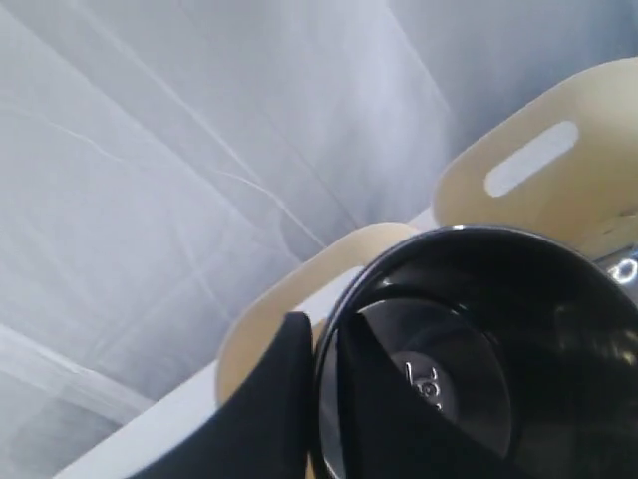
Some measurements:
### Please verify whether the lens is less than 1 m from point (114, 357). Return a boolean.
True

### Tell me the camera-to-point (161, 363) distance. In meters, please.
0.650 m

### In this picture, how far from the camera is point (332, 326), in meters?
0.105 m

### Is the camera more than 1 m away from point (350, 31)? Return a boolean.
False

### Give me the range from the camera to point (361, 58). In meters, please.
0.499 m

